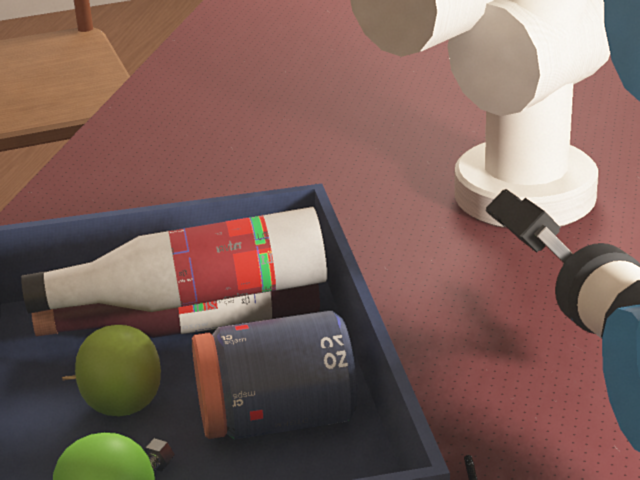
Prompt: What distance is point x=90, y=317 from the camera at in inches?
Response: around 40 inches

Prompt: Measured from the camera, is the jar at pixel x=275, y=375 farther than point x=55, y=253? True or false?
Response: false

Prompt: Along the viewing direction, how far away is the bottle at pixel x=191, y=266 in inches?
Response: around 38 inches

Prompt: Work out which of point x=270, y=208 and point x=331, y=398 is closer to the camera.
Response: point x=331, y=398

Prompt: In terms of distance to the camera, which is greater: point x=575, y=281 or point x=72, y=198?
Response: point x=72, y=198

Prompt: I want to know how far the bottle at pixel x=191, y=266 is from the jar at pixel x=275, y=375. I need it in inches.
Response: around 5 inches

